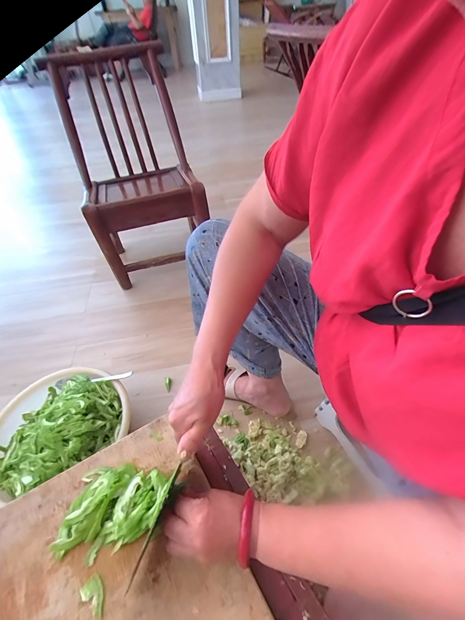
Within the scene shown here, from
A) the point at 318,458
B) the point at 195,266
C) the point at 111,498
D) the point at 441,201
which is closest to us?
the point at 441,201

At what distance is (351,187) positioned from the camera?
22.0cm

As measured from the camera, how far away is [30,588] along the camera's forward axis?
328 mm

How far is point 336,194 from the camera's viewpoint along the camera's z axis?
235mm

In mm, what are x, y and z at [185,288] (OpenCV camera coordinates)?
(-175, -78, 1038)

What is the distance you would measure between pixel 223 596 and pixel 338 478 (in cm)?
35.1

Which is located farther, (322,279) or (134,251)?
(134,251)

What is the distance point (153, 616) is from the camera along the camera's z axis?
0.310 meters

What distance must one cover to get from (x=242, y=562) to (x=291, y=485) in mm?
299

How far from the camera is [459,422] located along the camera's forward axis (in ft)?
0.575

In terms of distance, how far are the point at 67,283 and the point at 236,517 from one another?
1.044 meters

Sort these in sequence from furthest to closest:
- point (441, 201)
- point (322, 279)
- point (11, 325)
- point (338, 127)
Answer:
point (11, 325) → point (322, 279) → point (338, 127) → point (441, 201)

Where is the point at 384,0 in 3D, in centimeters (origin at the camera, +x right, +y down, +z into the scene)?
(9.1, -18.4, 16.7)

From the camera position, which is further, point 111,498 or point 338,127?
point 111,498

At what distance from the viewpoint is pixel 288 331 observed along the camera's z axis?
471mm

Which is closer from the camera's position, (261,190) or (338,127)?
(338,127)

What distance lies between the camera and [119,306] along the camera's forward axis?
0.960 meters

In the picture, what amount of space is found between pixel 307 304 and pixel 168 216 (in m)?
0.630

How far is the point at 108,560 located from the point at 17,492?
30.3cm

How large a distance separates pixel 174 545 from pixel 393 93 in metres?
0.449

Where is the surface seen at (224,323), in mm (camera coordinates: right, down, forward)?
(-10, 17, 366)

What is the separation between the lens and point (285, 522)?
0.981ft

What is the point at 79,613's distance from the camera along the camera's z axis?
0.313m
